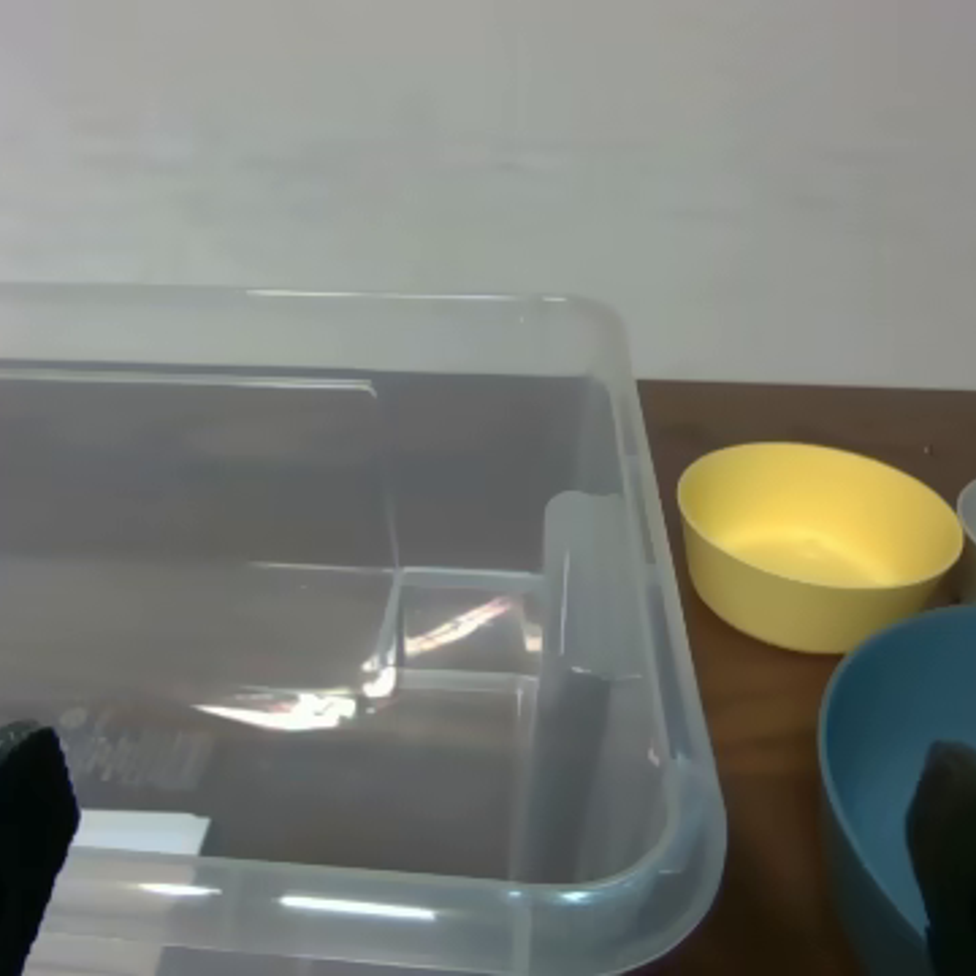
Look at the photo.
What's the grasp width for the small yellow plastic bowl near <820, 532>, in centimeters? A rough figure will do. To grasp the small yellow plastic bowl near <820, 532>, the gripper must open about 12 centimeters.
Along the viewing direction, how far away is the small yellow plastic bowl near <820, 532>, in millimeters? The small yellow plastic bowl near <820, 532> appears at a camera distance of 443 millimeters.
